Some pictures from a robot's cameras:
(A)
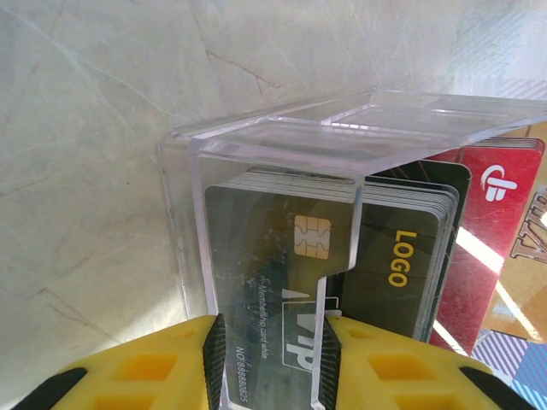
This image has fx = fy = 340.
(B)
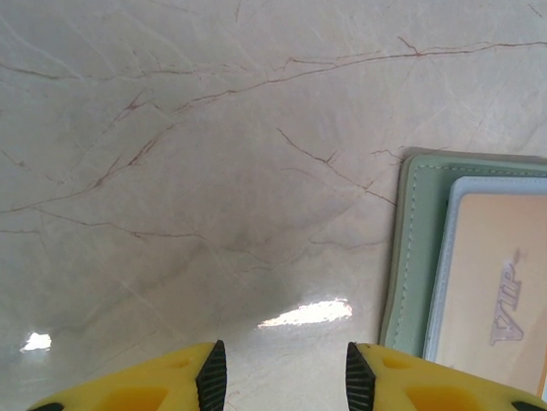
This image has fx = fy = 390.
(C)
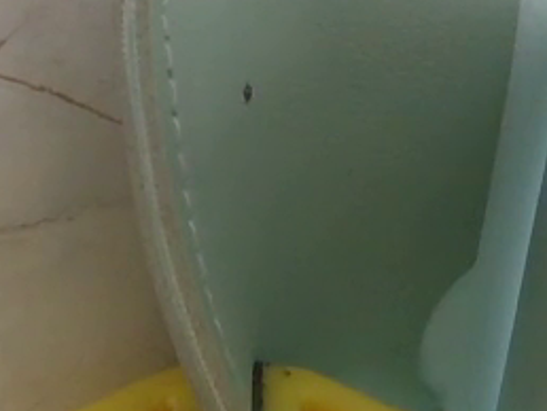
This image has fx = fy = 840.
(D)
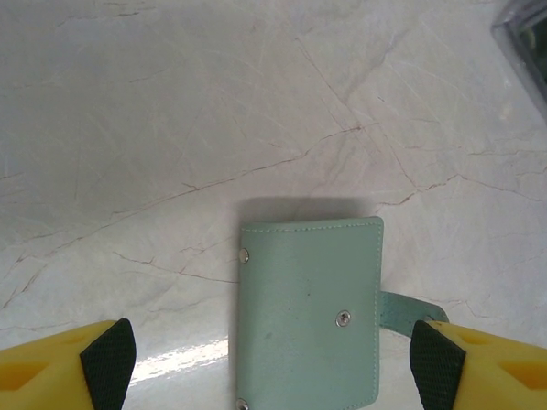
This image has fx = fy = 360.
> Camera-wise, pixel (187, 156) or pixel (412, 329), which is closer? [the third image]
pixel (187, 156)
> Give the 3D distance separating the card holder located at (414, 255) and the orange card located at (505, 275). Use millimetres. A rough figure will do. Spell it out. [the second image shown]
forty-two millimetres
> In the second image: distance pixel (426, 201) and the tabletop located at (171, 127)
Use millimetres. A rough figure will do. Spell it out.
seventy-seven millimetres
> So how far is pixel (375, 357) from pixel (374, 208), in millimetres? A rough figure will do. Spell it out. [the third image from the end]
forty-six millimetres
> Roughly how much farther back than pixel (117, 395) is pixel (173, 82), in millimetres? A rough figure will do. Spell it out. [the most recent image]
seventy-six millimetres
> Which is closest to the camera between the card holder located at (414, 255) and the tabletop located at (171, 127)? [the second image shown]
the tabletop
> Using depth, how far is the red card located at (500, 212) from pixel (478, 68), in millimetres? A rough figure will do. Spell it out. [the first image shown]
one hundred fifty-nine millimetres
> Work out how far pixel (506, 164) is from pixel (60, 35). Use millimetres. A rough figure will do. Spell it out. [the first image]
one hundred seven millimetres
